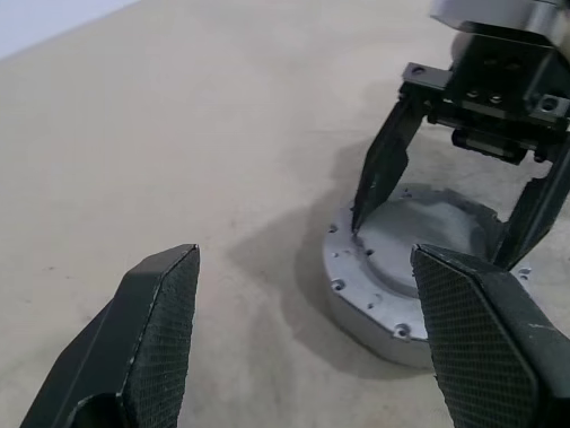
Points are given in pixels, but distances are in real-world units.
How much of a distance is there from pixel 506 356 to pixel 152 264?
6.2cm

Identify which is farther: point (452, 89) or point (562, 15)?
point (452, 89)

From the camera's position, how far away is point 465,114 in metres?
0.21

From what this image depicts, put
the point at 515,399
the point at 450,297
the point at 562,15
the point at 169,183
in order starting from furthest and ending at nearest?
1. the point at 169,183
2. the point at 562,15
3. the point at 450,297
4. the point at 515,399

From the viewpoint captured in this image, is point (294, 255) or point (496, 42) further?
point (294, 255)

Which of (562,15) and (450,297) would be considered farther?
(562,15)

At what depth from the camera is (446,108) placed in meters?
0.22

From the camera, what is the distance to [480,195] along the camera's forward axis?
0.896 feet

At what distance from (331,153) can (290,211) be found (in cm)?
6.7

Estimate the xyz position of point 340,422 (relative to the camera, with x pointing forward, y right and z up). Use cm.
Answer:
(18.1, 2.3, -8.5)

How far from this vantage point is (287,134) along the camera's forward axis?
0.35 metres

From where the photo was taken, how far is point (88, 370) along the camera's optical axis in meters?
0.06

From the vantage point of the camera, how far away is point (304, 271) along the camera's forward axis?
0.797 ft

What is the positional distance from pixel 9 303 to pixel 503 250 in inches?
10.12

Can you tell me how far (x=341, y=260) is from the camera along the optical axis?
20.9 centimetres

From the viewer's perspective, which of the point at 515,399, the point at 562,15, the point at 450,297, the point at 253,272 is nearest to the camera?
the point at 515,399

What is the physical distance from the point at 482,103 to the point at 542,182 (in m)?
0.04

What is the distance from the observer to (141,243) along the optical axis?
27.2 cm

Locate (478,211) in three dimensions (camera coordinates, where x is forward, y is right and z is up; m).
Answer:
(0.219, 0.093, 0.001)

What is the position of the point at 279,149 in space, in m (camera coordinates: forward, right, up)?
(0.333, -0.004, 0.048)

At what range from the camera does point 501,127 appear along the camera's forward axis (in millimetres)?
205

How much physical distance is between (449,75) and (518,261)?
0.292ft

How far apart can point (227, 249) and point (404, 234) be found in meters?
0.10
